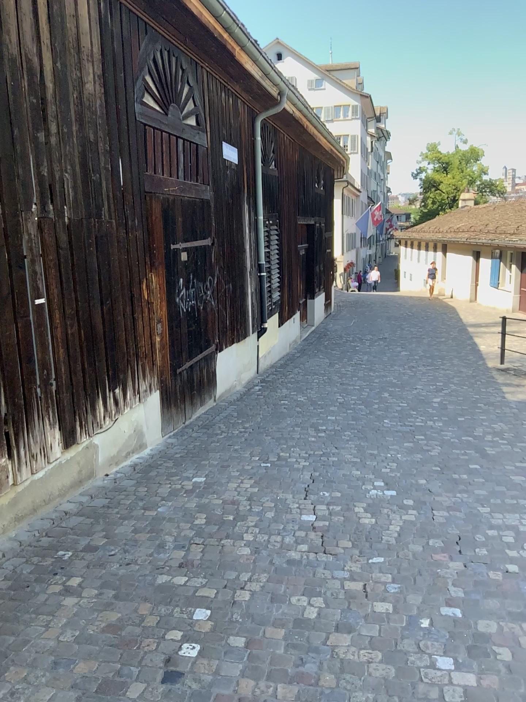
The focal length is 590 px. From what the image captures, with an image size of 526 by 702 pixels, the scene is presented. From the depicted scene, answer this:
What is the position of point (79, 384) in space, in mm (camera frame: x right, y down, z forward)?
(-1435, 272, 4547)

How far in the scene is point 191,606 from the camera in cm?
293

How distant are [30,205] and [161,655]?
283 cm

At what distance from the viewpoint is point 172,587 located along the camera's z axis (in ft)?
10.2

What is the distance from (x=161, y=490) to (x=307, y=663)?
236cm

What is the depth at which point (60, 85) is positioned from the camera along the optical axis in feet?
14.0

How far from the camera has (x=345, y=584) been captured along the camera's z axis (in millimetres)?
3121

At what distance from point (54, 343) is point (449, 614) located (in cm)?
306

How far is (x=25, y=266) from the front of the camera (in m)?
3.84

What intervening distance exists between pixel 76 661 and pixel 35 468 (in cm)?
177

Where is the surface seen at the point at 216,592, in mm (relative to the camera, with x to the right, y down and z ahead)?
(-249, 1270, 3055)

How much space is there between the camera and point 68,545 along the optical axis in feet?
11.9

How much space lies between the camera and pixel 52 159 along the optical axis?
415 centimetres

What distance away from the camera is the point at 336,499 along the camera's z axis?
438 centimetres

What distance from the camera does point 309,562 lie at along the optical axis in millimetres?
3387

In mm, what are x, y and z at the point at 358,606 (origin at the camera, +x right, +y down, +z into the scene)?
(470, 1274, 2902)
